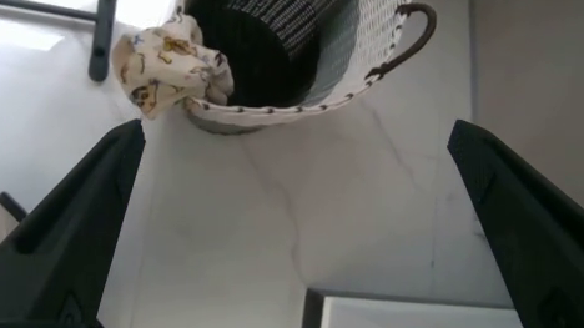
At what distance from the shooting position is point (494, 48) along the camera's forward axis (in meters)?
1.276

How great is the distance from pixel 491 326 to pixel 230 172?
79.1 cm

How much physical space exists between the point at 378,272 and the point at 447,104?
55.4 cm

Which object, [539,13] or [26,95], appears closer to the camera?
[26,95]

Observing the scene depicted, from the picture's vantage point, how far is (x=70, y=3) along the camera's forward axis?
811 mm

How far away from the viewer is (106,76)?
84.0cm

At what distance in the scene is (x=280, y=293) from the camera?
1003 mm

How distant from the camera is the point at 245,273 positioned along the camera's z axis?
38.04 inches

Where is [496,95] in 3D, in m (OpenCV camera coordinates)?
(0.623, -0.212, 1.265)

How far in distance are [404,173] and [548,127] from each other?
404mm

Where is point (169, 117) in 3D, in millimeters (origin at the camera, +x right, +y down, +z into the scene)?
(-279, -105, 901)

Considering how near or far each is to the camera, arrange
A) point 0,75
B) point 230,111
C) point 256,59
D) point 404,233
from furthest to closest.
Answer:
point 404,233 > point 256,59 > point 0,75 > point 230,111

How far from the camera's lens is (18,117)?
763 millimetres

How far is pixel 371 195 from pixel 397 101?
287 millimetres

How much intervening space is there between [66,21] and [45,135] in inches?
9.69

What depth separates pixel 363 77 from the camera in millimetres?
622

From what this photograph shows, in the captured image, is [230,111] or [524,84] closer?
[230,111]

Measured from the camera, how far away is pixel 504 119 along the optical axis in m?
1.242

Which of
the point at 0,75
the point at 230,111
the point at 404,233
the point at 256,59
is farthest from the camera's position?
the point at 404,233

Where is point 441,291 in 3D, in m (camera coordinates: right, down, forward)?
(0.431, 0.367, 1.219)

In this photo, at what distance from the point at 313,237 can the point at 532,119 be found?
0.714 meters

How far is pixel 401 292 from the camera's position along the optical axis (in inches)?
45.74

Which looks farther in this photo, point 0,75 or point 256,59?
point 256,59
